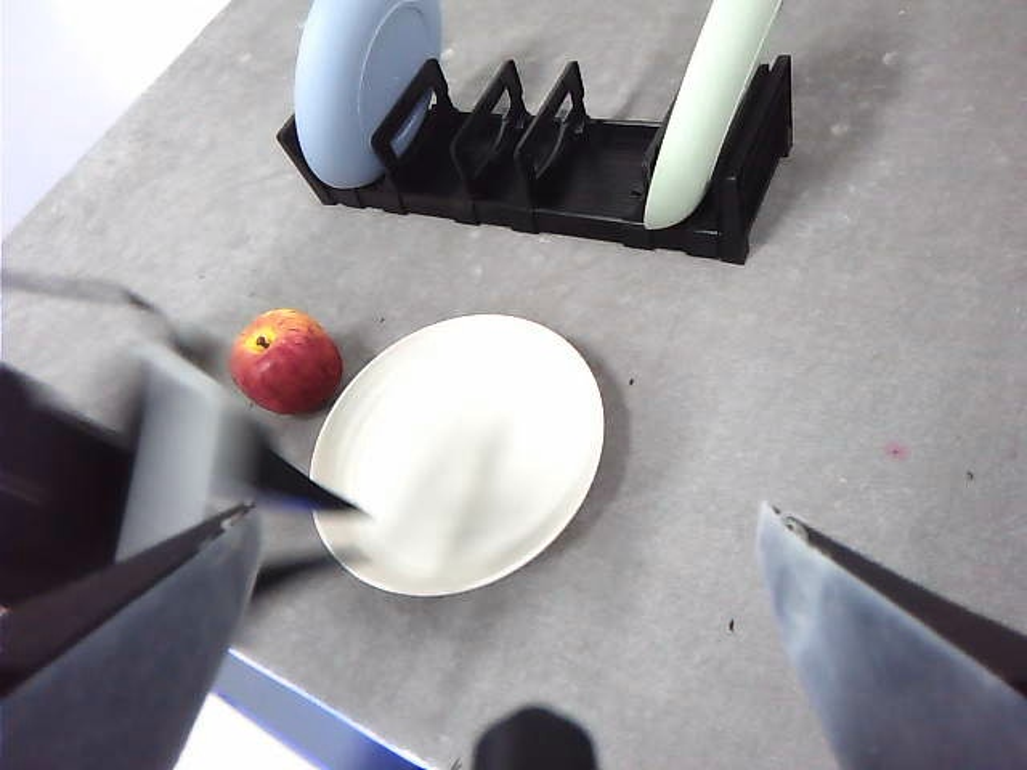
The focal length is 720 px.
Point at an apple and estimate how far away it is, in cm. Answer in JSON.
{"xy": [286, 361], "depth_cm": 50.1}
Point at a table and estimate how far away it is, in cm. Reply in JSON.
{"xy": [835, 369], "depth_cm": 43.5}
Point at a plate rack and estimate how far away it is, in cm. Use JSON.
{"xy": [546, 161], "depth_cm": 57.8}
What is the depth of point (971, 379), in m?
0.407
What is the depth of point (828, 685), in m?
0.092
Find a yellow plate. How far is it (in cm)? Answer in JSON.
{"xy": [467, 451], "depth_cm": 48.4}
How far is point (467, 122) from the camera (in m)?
0.557
